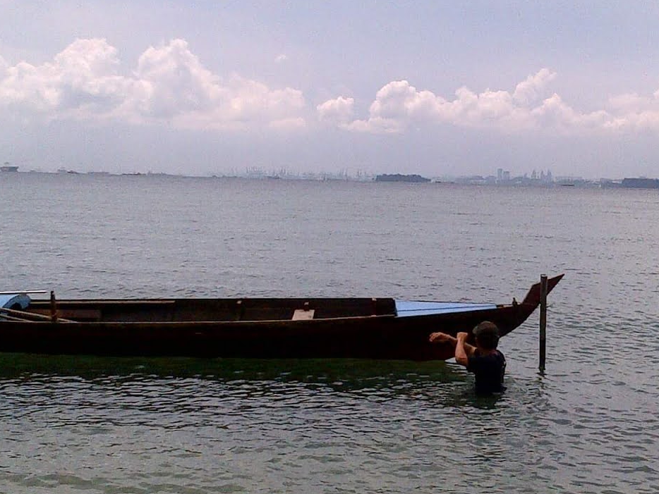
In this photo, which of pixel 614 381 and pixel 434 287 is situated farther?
pixel 434 287

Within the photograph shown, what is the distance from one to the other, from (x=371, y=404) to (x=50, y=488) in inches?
345

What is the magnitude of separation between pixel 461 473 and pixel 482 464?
80cm

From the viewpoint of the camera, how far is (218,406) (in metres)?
23.6

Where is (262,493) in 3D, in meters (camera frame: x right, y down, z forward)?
(-1.21, 4.66, 17.04)

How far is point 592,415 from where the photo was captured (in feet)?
74.5

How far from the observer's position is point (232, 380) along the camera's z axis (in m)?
26.4

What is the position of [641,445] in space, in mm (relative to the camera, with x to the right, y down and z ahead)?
(7197, 4627, 19787)

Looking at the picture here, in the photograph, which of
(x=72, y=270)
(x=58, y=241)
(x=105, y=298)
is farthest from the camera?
(x=58, y=241)

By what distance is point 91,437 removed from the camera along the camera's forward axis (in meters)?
20.9

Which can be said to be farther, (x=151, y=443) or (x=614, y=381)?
(x=614, y=381)

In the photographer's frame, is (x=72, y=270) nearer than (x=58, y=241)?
Yes

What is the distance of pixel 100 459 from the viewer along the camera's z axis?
19.3 metres

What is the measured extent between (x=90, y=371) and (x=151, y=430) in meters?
6.59

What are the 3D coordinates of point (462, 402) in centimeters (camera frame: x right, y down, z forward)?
(362, 424, 2393)

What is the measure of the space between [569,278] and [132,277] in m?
27.7

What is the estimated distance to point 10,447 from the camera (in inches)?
801

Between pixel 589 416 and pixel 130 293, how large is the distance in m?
31.6

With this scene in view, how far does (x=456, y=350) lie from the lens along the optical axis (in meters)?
26.1

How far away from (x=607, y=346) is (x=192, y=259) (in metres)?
42.1

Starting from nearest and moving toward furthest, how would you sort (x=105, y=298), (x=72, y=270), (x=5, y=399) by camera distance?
(x=5, y=399) < (x=105, y=298) < (x=72, y=270)

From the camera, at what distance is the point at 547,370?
93.2 ft

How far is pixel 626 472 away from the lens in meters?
17.9
